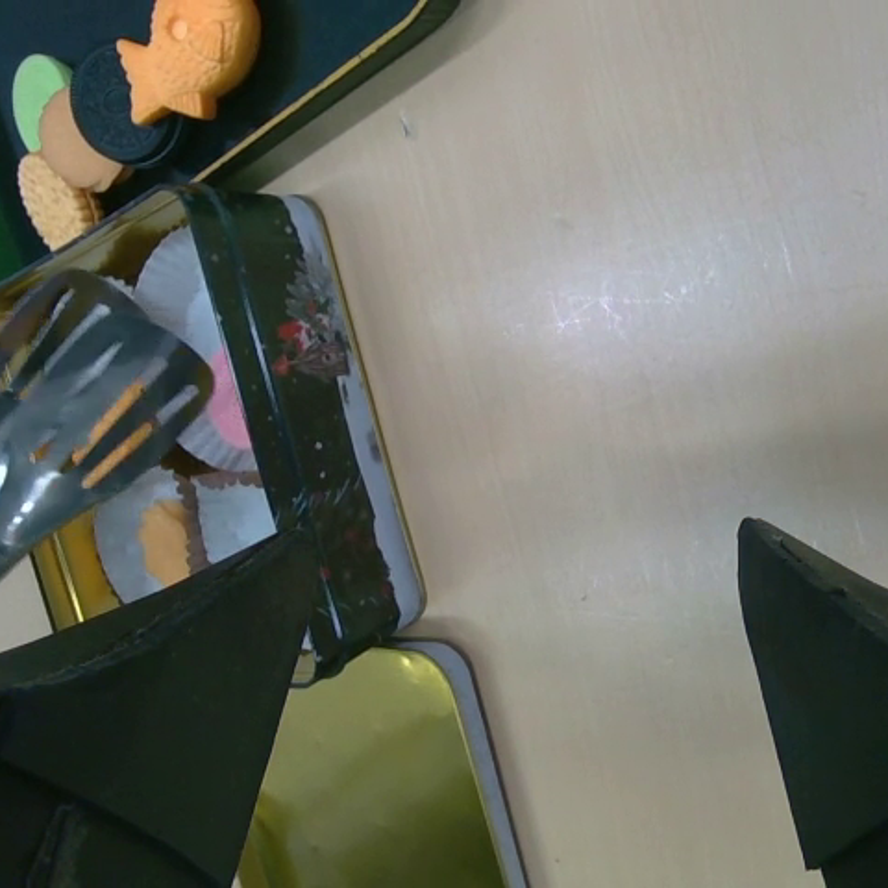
Prompt: Laying a cloth over one half of the frame, left or right, which half leaves the orange fish covered?
(1) right
(2) left
Response: (2)

Prompt: To close the horizontal gap between the orange fish and the gripper by moving only the orange fish, should it be shifted right or left?
(1) right
(2) left
Response: (1)

